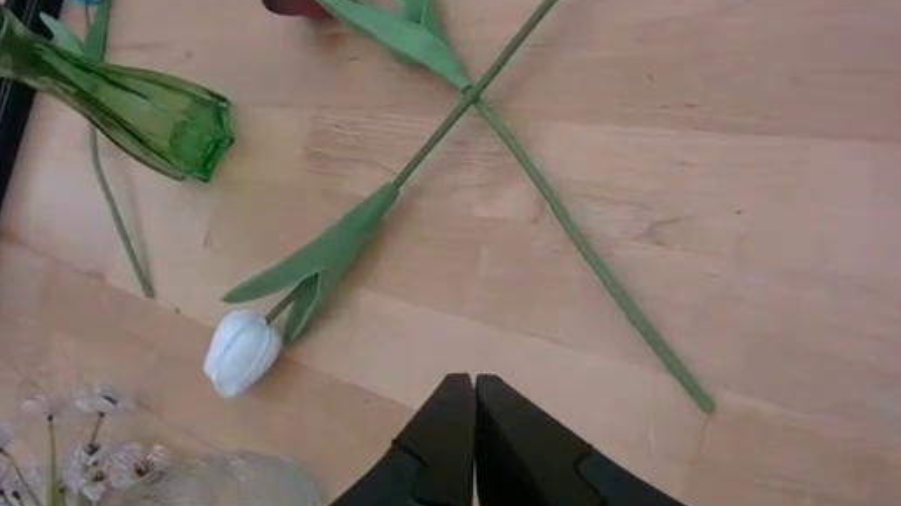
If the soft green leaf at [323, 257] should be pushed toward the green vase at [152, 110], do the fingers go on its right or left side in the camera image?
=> right
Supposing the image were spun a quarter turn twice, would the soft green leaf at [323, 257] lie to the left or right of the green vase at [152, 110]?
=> left
